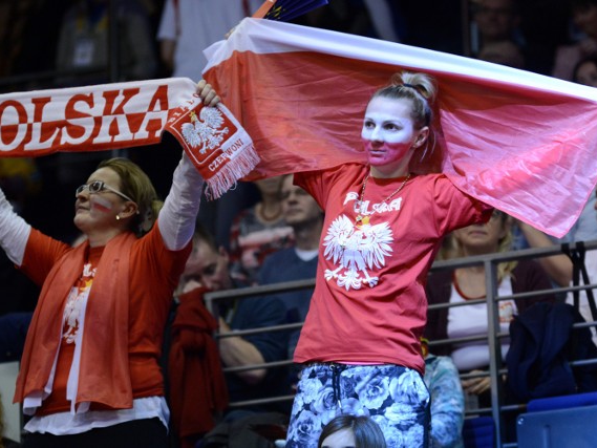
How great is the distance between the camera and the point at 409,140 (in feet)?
27.4

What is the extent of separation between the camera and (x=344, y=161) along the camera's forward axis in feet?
29.2

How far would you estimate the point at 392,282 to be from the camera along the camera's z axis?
26.1ft

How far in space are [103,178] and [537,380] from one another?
1898mm

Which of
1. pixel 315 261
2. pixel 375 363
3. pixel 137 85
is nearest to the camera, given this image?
pixel 375 363

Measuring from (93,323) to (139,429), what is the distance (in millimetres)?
482

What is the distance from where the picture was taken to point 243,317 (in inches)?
448

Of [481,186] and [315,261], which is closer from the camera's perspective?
[481,186]

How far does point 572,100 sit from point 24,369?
222 centimetres

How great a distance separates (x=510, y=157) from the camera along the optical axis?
864 centimetres

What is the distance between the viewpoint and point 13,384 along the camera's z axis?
35.1 feet

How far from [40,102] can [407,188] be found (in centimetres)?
200

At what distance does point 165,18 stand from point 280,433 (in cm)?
532

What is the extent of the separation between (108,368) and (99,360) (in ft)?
0.18

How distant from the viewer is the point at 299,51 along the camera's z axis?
362 inches

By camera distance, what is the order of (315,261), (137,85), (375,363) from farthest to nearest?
(315,261)
(137,85)
(375,363)

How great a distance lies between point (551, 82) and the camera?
8584 millimetres

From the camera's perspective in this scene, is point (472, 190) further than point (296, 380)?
No

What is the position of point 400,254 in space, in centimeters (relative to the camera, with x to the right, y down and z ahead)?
(34, 10, 800)

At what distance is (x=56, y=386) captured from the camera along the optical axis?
8657mm

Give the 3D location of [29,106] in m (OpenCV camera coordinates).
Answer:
(-1.07, -0.47, 9.66)

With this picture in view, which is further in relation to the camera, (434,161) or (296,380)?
(296,380)

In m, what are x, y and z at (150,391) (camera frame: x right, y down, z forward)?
(-0.53, 0.60, 8.68)
